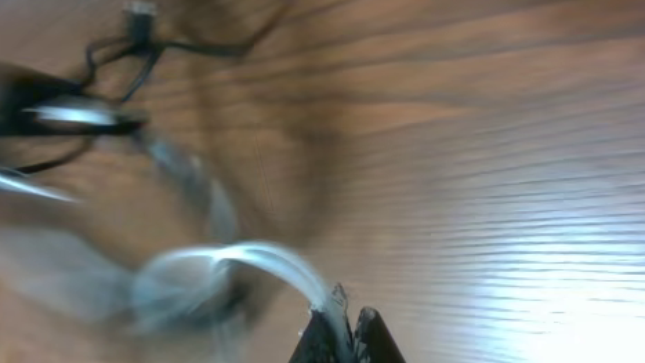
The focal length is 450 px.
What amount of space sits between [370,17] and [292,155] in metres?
0.085

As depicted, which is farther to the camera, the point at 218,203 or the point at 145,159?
the point at 145,159

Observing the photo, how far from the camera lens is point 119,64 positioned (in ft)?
1.094

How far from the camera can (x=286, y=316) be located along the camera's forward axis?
28.5cm

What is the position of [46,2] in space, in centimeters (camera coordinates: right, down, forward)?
(-22.7, -14.8, 37.8)

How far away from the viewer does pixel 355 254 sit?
0.238m

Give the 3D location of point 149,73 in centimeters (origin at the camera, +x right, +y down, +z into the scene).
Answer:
(-11.8, -7.4, 31.3)

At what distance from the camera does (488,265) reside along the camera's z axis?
0.193m

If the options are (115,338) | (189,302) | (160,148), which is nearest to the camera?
(160,148)

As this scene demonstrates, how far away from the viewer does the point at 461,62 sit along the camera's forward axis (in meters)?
0.180

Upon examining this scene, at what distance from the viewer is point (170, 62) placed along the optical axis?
295 millimetres

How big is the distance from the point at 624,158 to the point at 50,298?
609 millimetres

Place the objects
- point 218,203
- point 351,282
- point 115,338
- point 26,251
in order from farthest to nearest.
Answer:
point 26,251, point 115,338, point 218,203, point 351,282

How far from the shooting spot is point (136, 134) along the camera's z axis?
1.121 ft

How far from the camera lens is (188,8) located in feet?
0.895

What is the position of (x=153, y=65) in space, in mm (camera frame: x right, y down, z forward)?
(-113, -78, 308)

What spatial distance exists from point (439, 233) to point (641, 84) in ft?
0.317

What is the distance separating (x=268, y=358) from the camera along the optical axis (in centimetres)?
30.7

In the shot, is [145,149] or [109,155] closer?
[145,149]

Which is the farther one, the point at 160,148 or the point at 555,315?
the point at 160,148

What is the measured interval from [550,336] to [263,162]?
172 mm

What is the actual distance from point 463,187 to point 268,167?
4.59 inches

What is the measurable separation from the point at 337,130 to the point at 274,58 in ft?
0.177
